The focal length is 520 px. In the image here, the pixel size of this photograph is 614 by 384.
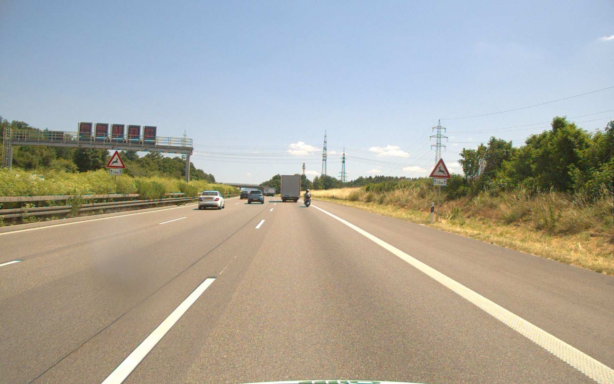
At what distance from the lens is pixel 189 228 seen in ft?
66.6

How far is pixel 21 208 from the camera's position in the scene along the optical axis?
65.0 feet

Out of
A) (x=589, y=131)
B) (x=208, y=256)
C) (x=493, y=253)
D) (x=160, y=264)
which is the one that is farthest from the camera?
(x=589, y=131)

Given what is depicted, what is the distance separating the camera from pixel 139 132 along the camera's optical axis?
62.9 metres

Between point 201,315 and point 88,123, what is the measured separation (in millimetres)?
62618

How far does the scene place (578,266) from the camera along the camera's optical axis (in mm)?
10850

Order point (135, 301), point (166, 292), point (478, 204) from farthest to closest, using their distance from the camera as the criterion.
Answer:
1. point (478, 204)
2. point (166, 292)
3. point (135, 301)

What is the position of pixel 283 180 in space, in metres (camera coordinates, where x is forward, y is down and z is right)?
(68.15, -1.02, -3.76)

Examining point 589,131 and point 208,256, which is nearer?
point 208,256

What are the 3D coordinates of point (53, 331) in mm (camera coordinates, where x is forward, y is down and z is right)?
(5503, 1445, -2755)

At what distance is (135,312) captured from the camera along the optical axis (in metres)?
6.46

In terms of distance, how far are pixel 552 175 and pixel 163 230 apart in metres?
16.7

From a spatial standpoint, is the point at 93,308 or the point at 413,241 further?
the point at 413,241

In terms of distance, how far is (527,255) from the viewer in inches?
493

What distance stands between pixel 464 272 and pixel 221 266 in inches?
188

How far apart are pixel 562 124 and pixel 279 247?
17.2 meters

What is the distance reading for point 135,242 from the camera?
15.1m

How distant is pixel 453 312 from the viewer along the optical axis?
6.57m

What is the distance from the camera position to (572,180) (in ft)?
75.0

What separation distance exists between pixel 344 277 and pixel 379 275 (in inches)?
26.3

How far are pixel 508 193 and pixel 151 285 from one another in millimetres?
22820

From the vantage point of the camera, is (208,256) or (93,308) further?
(208,256)

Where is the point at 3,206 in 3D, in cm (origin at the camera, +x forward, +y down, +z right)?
(1908, 63, -1139)
